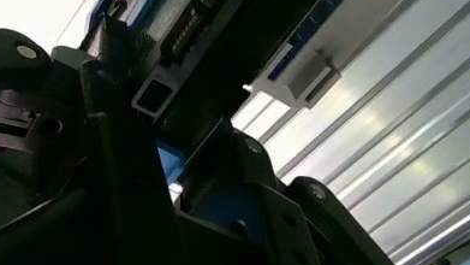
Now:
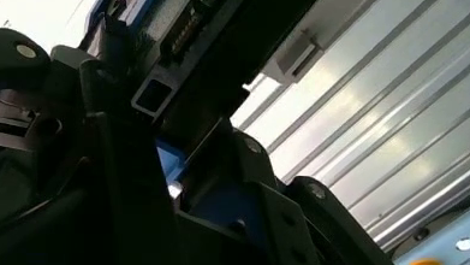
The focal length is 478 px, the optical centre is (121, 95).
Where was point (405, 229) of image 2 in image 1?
[424, 258]
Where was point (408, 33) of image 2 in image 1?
[432, 52]
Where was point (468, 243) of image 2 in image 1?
out of view
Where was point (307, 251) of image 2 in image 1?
on the gripper
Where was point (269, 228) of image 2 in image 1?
on the gripper
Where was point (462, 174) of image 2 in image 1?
out of view
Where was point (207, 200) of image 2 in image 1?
on the gripper
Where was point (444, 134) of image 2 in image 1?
out of view
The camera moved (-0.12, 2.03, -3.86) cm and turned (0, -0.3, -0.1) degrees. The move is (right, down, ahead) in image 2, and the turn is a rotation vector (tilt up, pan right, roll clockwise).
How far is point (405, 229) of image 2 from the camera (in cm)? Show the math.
In image 1: (424, 258)
Lens distortion: too large to triangulate
Depth ≈ 51.2 cm
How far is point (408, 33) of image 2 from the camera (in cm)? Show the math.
In image 1: (432, 52)
Lens distortion: too large to triangulate
Depth ≈ 40.7 cm
